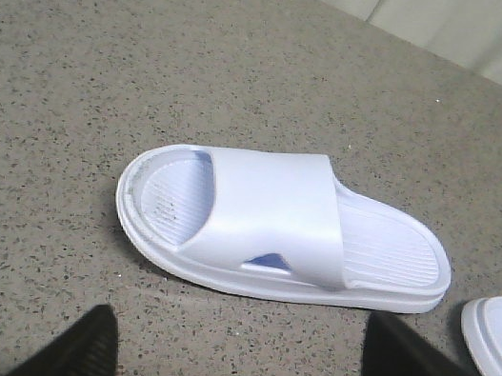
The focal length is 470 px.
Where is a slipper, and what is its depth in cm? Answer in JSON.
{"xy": [265, 226], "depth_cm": 25.9}
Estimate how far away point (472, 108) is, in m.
0.574
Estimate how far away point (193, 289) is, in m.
0.272
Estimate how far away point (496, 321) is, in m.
0.332
